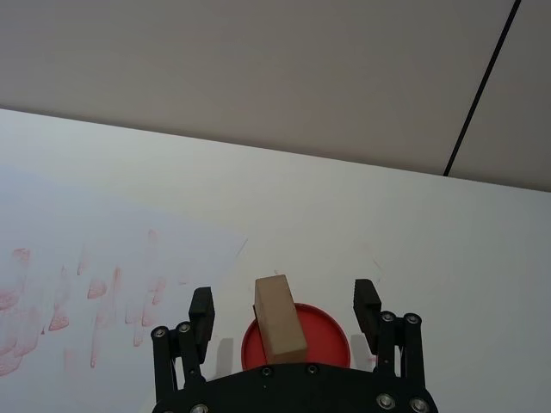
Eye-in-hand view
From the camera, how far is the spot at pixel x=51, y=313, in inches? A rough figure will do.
9 in.

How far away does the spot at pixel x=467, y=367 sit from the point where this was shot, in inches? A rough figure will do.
9 in.

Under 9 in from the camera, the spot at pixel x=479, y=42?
No.

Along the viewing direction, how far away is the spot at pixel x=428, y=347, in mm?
226 mm.

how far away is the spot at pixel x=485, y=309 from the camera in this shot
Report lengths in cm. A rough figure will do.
25 cm.

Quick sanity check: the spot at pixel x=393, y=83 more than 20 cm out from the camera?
Yes.

